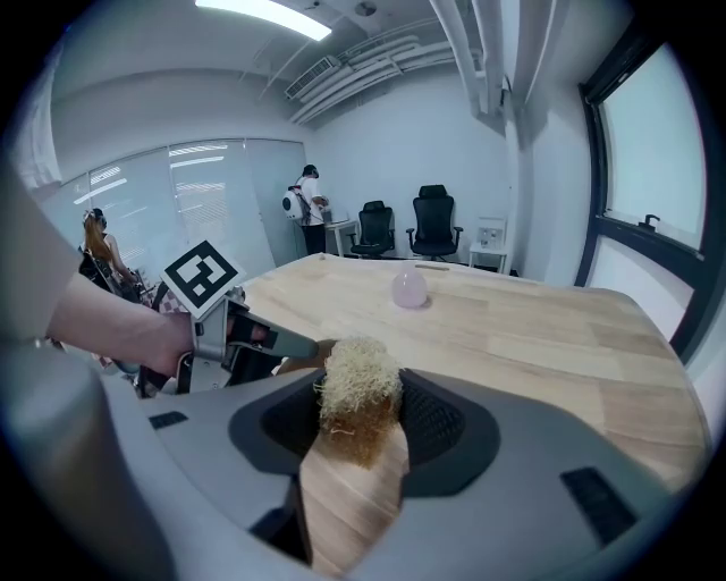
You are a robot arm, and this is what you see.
Depth order question: does the spot at [482, 226] come after the standing person at pixel [303, 211] going away from the camera? -> No
Judging by depth only, is the spot at [449, 150] nearer to the viewer than the spot at [319, 163]? -> Yes
Range to the spot at [353, 329]? Use feet. -> 1.0 feet
Tell me how far it is between the spot at [399, 158] and the standing person at pixel [303, 211]. Use feet. -> 5.0 feet
The spot at [454, 364] and the spot at [399, 158]: how much farther off is the second one? Use feet. -> 5.9 feet
How far into the scene is the spot at [364, 281], counting from the camera? Use feet. -> 1.7 feet
